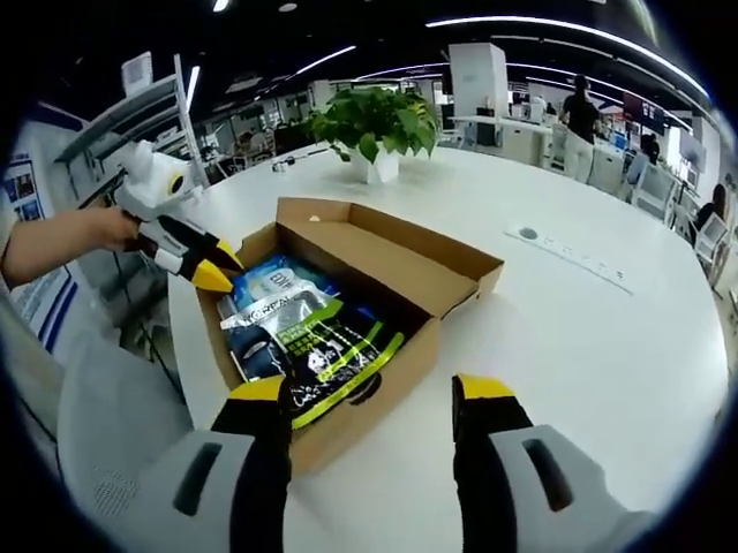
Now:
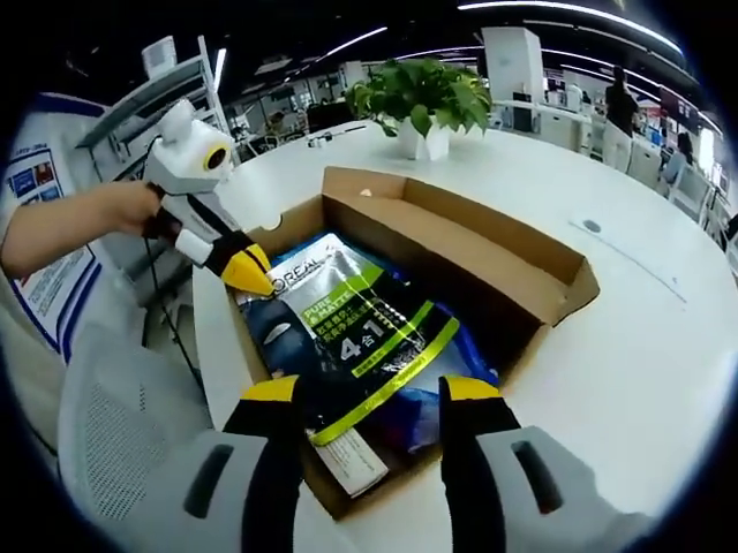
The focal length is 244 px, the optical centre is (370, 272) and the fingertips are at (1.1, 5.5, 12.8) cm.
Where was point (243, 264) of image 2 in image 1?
[208, 271]
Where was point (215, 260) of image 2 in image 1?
[185, 272]
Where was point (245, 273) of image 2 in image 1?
[210, 278]
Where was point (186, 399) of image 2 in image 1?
[168, 402]
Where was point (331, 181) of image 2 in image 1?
[284, 210]
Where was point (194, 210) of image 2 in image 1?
[166, 230]
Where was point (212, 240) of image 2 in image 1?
[182, 254]
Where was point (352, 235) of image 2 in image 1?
[301, 256]
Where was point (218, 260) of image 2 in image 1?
[188, 271]
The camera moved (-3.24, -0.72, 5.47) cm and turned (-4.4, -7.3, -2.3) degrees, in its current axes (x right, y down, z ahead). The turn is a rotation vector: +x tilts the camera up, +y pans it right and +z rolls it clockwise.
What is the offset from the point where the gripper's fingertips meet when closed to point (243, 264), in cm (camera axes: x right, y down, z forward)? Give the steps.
Match in image 1: (208, 271)
Lens distortion: too large to triangulate
Estimated depth ≈ 18.3 cm
Right of the camera ≈ -10.5 cm
Down from the camera ≈ -0.7 cm
Offset = (right, down, depth) − fingertips = (-10.5, -0.7, 18.3) − (1.1, 5.5, 12.8) = (-11.6, -6.2, 5.5) cm
Between the fingers? no
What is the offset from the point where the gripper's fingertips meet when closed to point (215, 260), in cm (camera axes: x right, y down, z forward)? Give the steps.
Match in image 1: (185, 272)
Lens distortion: too large to triangulate
Estimated depth ≈ 17.3 cm
Right of the camera ≈ -12.9 cm
Down from the camera ≈ -1.0 cm
Offset = (right, down, depth) − fingertips = (-12.9, -1.0, 17.3) − (1.1, 5.5, 12.8) = (-14.0, -6.5, 4.5) cm
Between the fingers? no
